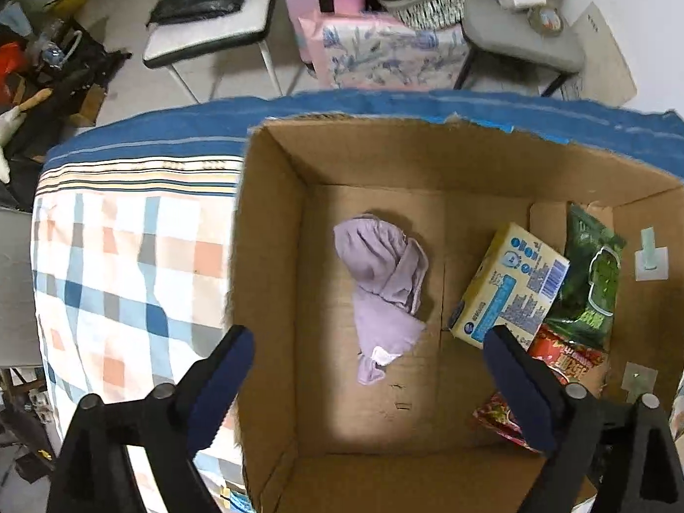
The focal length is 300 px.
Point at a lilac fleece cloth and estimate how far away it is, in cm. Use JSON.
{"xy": [384, 291], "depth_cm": 19.4}
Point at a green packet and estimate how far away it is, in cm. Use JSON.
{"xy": [591, 280], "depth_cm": 19.3}
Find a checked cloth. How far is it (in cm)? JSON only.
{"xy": [118, 280], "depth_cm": 23.2}
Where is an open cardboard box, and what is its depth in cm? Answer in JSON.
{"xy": [271, 251], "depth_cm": 18.1}
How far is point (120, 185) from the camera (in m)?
0.243
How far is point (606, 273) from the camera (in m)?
0.195
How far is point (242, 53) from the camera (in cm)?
100.1
